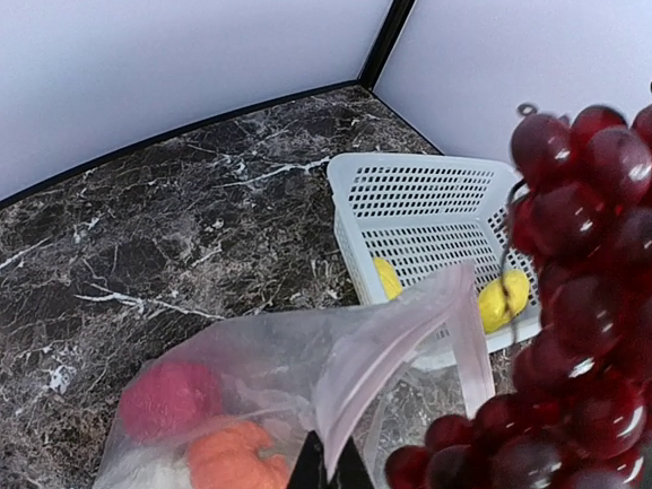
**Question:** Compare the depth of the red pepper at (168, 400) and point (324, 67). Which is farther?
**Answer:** Point (324, 67).

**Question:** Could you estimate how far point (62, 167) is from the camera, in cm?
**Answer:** ~44.8 centimetres.

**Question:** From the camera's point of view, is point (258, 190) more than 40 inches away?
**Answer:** No.

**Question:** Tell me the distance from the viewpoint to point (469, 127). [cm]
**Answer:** ~71.8 centimetres.

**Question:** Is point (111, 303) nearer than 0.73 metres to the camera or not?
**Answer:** Yes.

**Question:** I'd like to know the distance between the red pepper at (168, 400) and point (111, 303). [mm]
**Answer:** ~182 millimetres.

